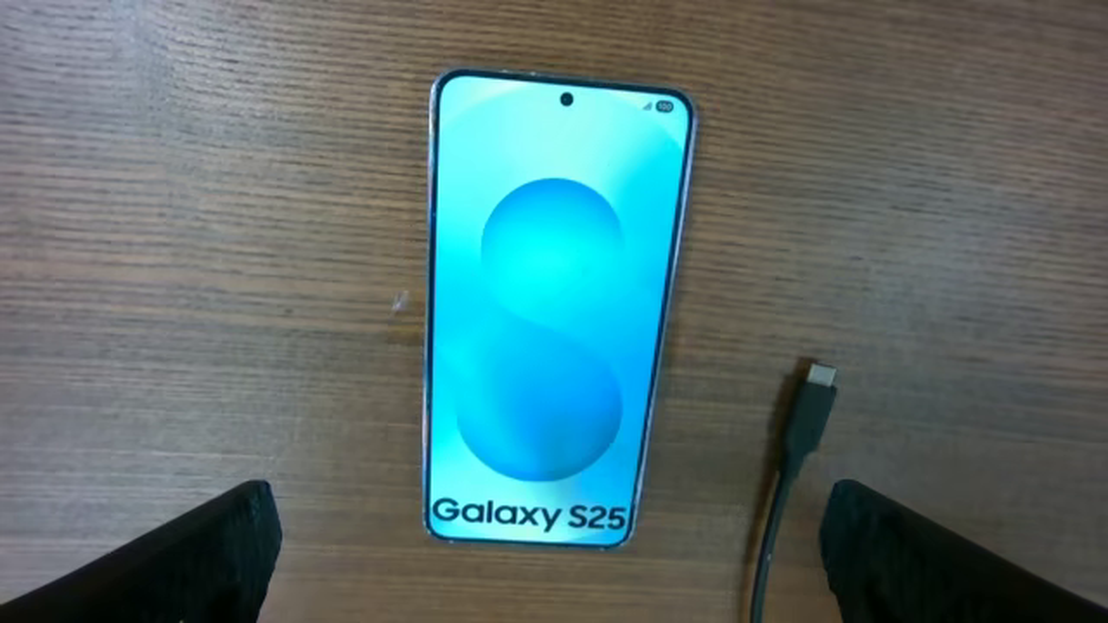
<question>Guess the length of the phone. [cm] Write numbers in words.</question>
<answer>Fourteen centimetres</answer>
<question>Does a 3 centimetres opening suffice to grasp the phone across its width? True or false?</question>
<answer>False</answer>
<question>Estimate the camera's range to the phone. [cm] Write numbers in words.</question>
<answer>Fifteen centimetres</answer>
